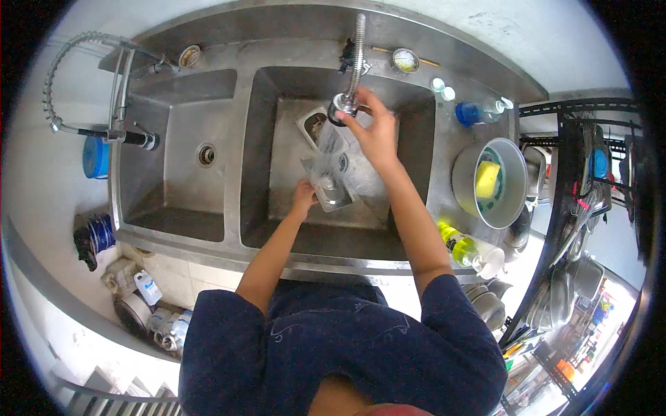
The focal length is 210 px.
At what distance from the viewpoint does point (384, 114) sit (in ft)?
0.921

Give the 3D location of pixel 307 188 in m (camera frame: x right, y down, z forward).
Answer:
(-0.050, -0.063, 0.576)

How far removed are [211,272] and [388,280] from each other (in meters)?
1.459

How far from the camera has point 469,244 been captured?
449mm

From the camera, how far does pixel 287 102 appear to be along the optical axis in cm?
74.2

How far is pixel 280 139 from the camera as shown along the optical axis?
81.7 centimetres

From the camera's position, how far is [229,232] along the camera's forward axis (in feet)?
1.805

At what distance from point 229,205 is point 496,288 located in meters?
1.219

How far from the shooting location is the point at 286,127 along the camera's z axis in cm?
78.3

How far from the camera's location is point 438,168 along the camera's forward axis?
1.730 feet

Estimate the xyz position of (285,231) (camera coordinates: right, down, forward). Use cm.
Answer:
(-9.2, 4.4, 47.2)

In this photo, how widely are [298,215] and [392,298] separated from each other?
36.0cm

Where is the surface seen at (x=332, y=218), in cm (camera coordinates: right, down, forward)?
(2.4, 2.7, 87.3)

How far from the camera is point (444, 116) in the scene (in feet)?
1.617

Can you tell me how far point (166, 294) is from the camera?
61.60 inches

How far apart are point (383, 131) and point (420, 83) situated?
13.78 inches
